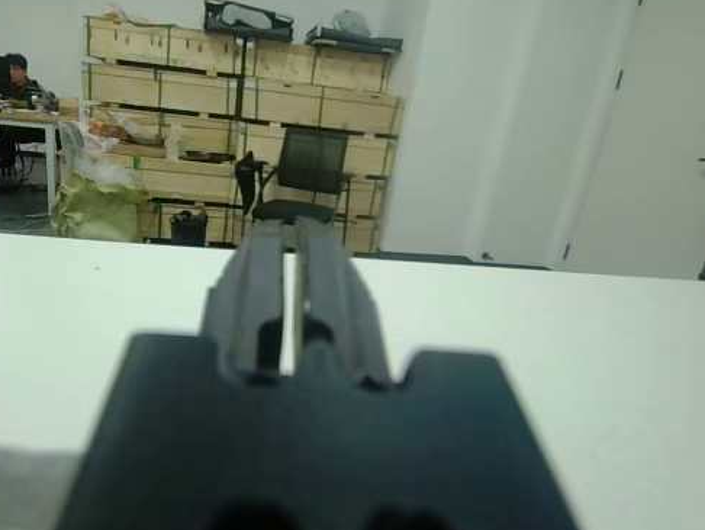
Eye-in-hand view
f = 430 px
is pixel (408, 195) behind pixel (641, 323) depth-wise yes
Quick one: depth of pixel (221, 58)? 259 centimetres
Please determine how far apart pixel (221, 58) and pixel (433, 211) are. 169 centimetres
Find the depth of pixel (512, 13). 266 centimetres
